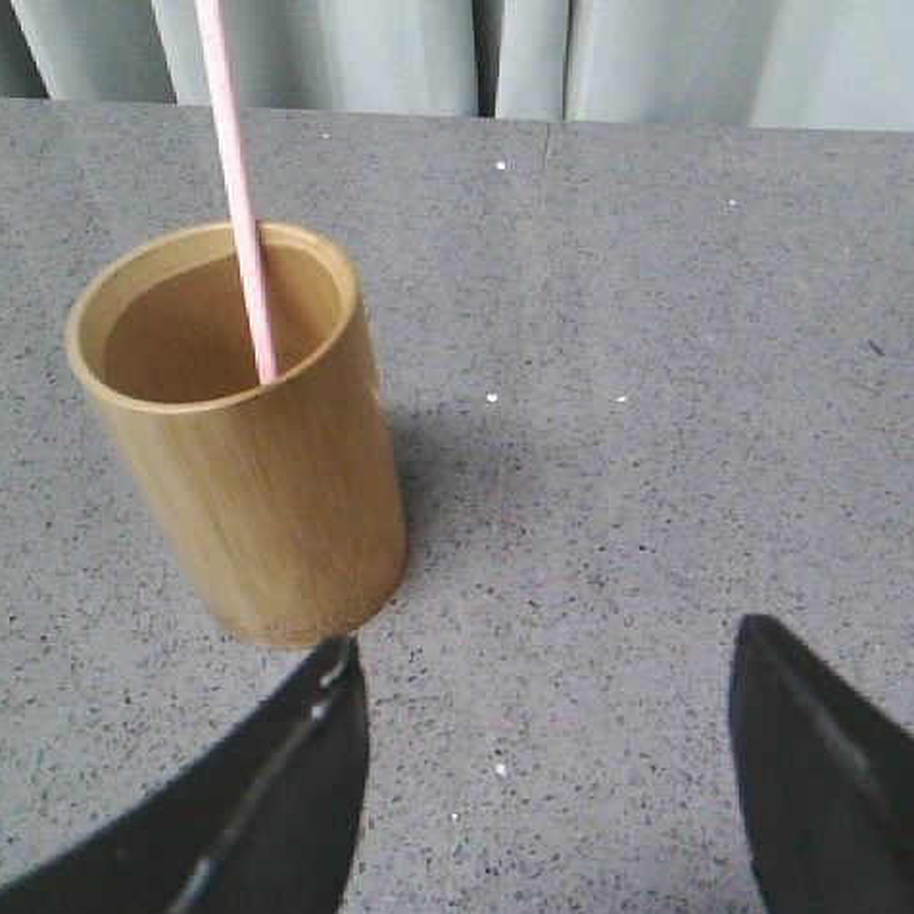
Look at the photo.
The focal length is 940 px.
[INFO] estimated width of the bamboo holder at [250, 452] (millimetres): 75
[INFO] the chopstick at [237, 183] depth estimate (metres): 0.28
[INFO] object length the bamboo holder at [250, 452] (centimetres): 14
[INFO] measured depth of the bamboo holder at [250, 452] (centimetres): 25
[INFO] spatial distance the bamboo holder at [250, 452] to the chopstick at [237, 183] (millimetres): 85
